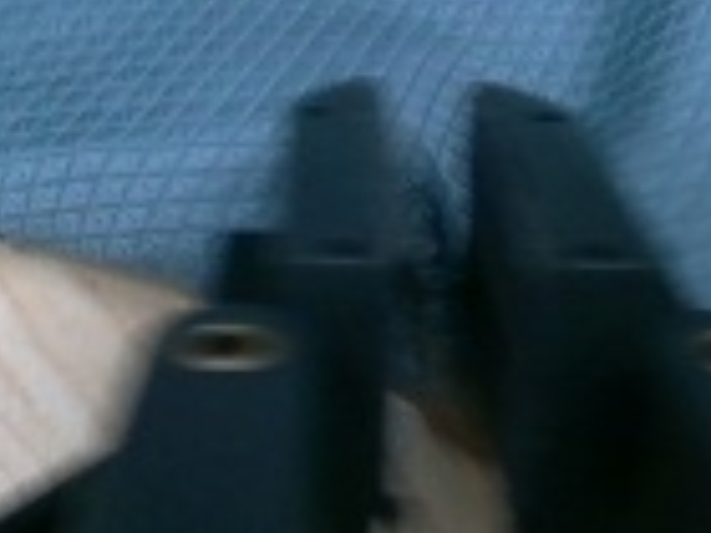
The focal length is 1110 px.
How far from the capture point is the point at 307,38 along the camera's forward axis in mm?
113

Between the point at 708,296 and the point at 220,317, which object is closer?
the point at 220,317

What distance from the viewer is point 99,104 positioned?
107mm

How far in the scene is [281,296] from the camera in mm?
74

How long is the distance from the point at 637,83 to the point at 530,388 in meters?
0.042

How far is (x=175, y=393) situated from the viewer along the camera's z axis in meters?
0.066

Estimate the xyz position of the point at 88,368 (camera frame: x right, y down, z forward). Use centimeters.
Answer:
(-2.7, 1.0, 11.3)

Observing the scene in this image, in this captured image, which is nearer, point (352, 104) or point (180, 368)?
point (180, 368)

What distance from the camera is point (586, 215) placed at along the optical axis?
8.0cm

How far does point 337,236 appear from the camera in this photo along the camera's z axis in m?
0.077

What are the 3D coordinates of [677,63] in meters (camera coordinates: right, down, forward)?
(0.031, -0.020, 0.107)

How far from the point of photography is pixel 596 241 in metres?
0.078

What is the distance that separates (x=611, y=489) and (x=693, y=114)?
0.135 ft

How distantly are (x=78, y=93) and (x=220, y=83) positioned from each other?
0.014 m

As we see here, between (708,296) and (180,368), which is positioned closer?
(180,368)

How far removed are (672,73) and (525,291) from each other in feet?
0.132

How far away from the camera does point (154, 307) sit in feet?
0.328

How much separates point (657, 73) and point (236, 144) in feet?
0.136

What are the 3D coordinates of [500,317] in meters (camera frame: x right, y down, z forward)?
(0.011, 0.004, 0.084)

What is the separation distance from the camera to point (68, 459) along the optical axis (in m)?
0.109

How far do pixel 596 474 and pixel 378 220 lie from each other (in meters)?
0.023
